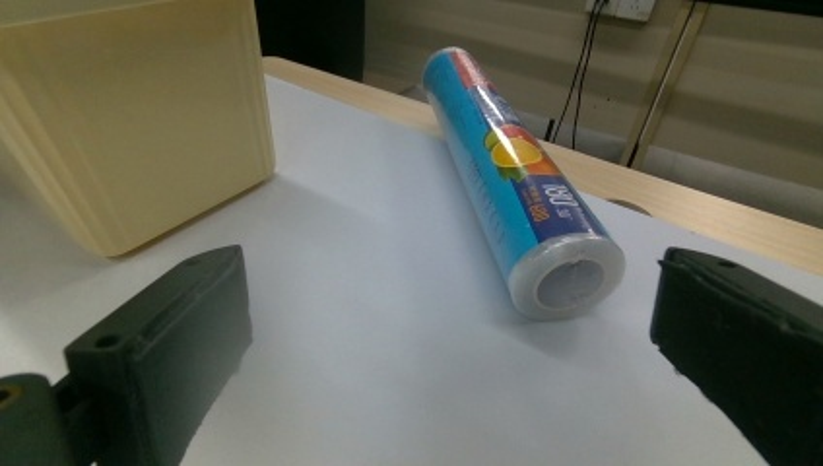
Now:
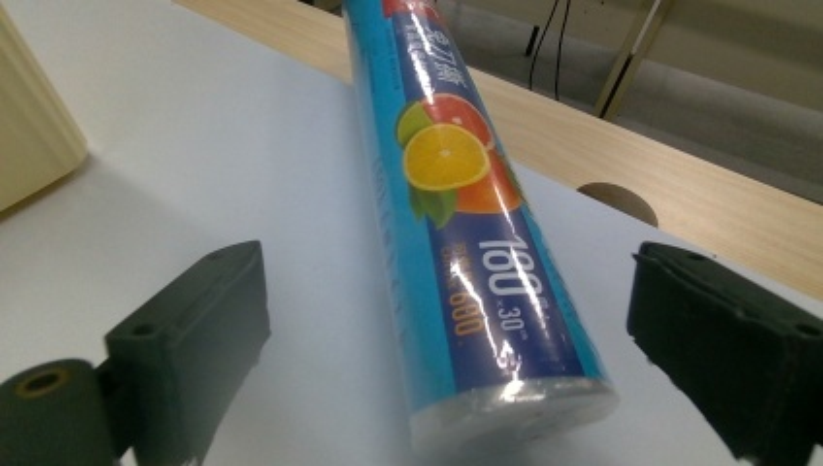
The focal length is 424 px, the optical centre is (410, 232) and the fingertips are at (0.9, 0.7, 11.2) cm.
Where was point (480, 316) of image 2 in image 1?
[547, 212]
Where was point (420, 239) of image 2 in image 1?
[507, 188]
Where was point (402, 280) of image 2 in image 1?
[498, 209]
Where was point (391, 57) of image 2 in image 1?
[473, 108]
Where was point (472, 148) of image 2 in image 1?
[531, 148]
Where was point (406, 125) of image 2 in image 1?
[490, 140]
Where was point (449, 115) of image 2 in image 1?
[515, 134]
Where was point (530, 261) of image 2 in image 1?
[570, 194]
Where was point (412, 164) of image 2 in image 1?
[497, 156]
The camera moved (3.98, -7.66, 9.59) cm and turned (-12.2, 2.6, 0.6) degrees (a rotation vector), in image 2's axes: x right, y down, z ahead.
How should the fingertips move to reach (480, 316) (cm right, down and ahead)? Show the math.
Match in image 1: (547, 212)
Lens distortion: small
With the camera's turn undone = (547, 212) rotated by (12.2, -2.6, -0.6) degrees = (529, 119)
Shift in y = 119 − 316 = -197 px
Pixels from centre = 119 − 232 = -113 px
Depth = (focal length × move down − pixels from centre × move ahead) ÷ shift = (424 × (-7.66) − (-113) × 9.59) ÷ (-197) = (-3247.84 − (-1083.67)) ÷ (-197) = -2164.17 ÷ (-197) = 11.0 cm
Right of the camera = (x − centre x) × depth ÷ focal length = (480 − 410) × 11.0 ÷ 424 = 1.8 cm
Down from the camera = (y − centre y) × depth ÷ focal length = (316 − 232) × 11.0 ÷ 424 = 2.2 cm
Offset = (right, down, depth) − fingertips = (1.8, 2.2, 11.0) − (0.9, 0.7, 11.2) = (0.9, 1.5, -0.2) cm
Between the fingers? maybe
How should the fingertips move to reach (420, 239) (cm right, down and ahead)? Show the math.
Match in image 1: (507, 188)
Lens distortion: small
With the camera's turn undone = (507, 188) rotated by (12.2, -2.6, -0.6) degrees = (490, 93)
Shift in y = 93 − 239 = -146 px
Pixels from centre = 93 − 232 = -139 px
Depth = (focal length × move down − pixels from centre × move ahead) ÷ shift = (424 × (-7.66) − (-139) × 9.59) ÷ (-146) = (-3247.84 − (-1333.01)) ÷ (-146) = -1914.83 ÷ (-146) = 13.1 cm
Right of the camera = (x − centre x) × depth ÷ focal length = (420 − 410) × 13.1 ÷ 424 = 0.3 cm
Down from the camera = (y − centre y) × depth ÷ focal length = (239 − 232) × 13.1 ÷ 424 = 0.2 cm
Offset = (right, down, depth) − fingertips = (0.3, 0.2, 13.1) − (0.9, 0.7, 11.2) = (-0.6, -0.5, 1.9) cm
Between the fingers? no
